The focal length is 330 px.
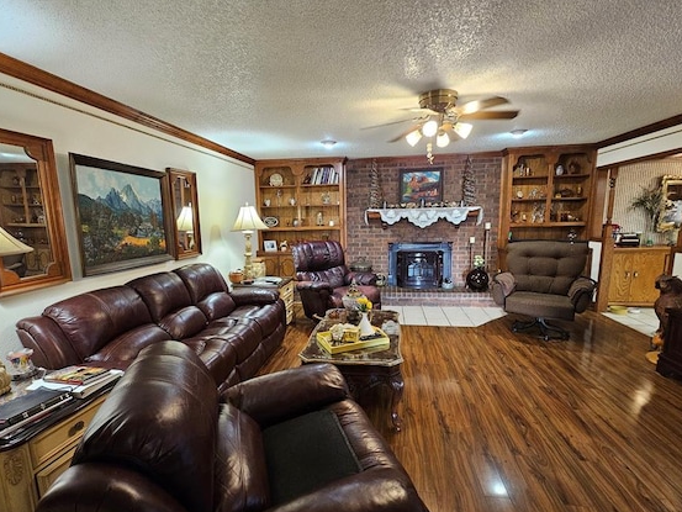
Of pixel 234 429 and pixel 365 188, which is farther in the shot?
pixel 365 188

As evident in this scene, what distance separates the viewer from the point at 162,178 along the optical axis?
3.26 metres

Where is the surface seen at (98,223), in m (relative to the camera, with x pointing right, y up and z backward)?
(-1.86, 0.24, -2.54)

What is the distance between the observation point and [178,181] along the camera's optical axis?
3.51 metres

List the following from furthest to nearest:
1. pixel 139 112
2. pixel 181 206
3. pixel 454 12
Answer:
1. pixel 181 206
2. pixel 139 112
3. pixel 454 12

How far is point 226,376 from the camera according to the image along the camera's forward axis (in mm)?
2400

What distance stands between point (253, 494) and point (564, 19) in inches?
96.6

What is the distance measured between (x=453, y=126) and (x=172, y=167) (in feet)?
9.07

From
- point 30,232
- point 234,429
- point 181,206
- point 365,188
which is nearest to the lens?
point 234,429

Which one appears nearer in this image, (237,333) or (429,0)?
(429,0)

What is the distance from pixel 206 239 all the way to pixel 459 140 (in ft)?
11.5

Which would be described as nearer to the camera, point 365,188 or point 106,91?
point 106,91

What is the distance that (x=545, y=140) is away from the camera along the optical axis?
15.1ft

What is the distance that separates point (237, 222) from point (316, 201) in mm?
2000

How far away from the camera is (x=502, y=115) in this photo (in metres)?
2.82

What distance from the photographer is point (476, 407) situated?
2.43m

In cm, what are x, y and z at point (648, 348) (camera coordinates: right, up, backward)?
(313, -95, -338)

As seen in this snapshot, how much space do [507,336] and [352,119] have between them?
2969 millimetres

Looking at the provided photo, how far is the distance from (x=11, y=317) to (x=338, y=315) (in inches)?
86.0

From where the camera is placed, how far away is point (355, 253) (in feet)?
19.5

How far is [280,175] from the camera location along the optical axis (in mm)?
5891

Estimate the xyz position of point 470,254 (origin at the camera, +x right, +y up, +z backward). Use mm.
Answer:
(2203, 11, -5677)

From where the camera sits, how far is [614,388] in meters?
2.67
